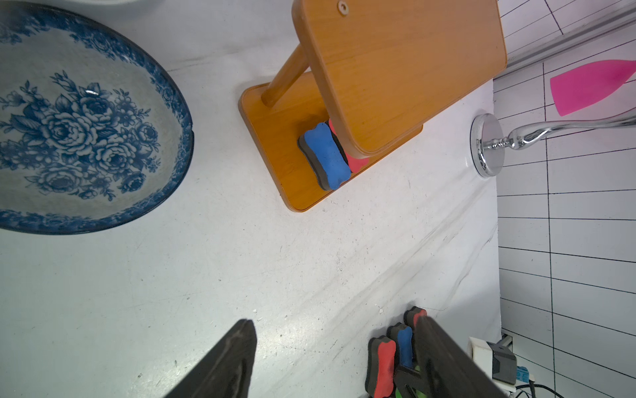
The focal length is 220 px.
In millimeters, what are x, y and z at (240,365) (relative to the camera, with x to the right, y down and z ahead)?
(-33, 58, 83)

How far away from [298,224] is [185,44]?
199 millimetres

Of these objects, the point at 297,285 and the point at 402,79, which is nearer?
the point at 402,79

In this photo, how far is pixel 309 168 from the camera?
267mm

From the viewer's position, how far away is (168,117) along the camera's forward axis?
0.169 meters

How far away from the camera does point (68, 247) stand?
16.1 centimetres

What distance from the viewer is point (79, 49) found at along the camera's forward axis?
14.2 centimetres

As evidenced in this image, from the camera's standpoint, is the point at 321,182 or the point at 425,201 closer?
the point at 321,182

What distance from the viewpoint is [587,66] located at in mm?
454

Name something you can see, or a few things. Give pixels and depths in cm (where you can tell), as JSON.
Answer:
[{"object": "blue eraser", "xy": [327, 155], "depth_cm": 25.7}, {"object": "blue-and-white bowl", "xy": [86, 120], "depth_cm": 16.2}, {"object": "red eraser", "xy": [356, 161]}]

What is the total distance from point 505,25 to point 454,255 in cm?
50.7

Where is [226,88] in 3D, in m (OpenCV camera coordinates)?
(-0.104, -0.106, 0.226)

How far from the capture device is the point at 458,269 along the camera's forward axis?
475mm

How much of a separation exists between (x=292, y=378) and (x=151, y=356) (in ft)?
0.475

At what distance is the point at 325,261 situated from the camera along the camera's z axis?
286 mm

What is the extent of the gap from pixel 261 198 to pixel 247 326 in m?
0.166

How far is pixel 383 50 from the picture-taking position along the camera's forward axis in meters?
0.149

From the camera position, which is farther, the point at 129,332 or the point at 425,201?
the point at 425,201
